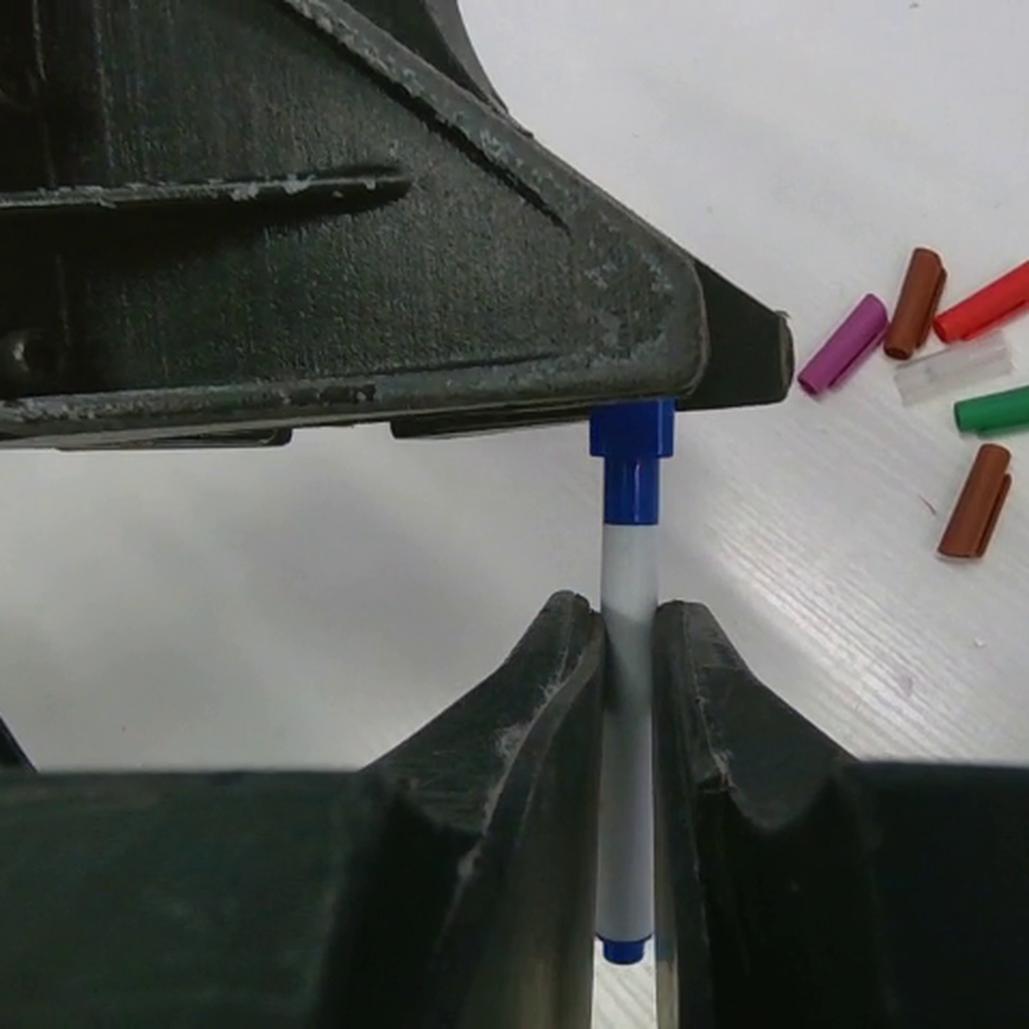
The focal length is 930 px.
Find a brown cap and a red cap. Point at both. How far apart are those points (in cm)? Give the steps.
Brown cap: at (989, 483), depth ≈ 31.0 cm
Red cap: at (1008, 299), depth ≈ 32.8 cm
Offset across the image ≈ 6.8 cm
Depth offset = 32.8 − 31.0 = 1.8 cm
Straight-line distance = √(offset across the image² + depth offset²) = √(6.8² + 1.8²) = 7.0 cm
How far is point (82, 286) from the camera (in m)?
0.103
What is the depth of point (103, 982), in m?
0.029
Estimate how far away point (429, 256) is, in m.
0.097
